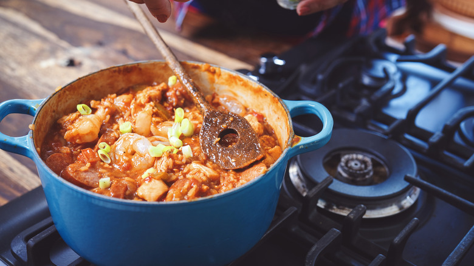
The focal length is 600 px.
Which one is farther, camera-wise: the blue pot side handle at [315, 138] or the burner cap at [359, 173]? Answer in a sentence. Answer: Of the blue pot side handle at [315, 138] and the burner cap at [359, 173], the one sitting further away is the burner cap.
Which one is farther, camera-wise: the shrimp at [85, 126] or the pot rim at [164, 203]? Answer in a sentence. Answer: Of the shrimp at [85, 126] and the pot rim at [164, 203], the one sitting further away is the shrimp.
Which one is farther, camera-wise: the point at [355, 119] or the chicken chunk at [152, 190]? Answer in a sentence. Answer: Of the point at [355, 119] and the chicken chunk at [152, 190], the one sitting further away is the point at [355, 119].
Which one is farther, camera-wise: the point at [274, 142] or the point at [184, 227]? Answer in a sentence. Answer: Of the point at [274, 142] and the point at [184, 227], the one sitting further away is the point at [274, 142].
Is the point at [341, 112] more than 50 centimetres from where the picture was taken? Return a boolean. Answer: true
